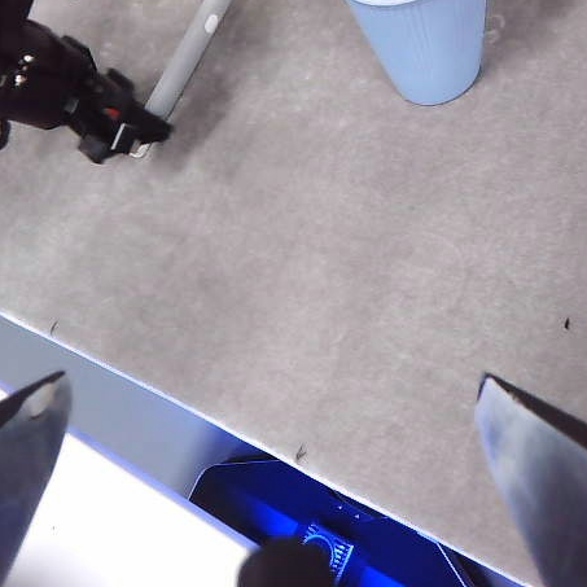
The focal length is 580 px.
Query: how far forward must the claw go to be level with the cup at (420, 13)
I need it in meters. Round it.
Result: Around 0.21 meters to go.
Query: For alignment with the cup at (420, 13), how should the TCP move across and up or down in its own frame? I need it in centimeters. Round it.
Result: The sideways and vertical offset from the gripper's axis to the cup at (420, 13) is 7 centimeters to the right and 9 centimeters up.
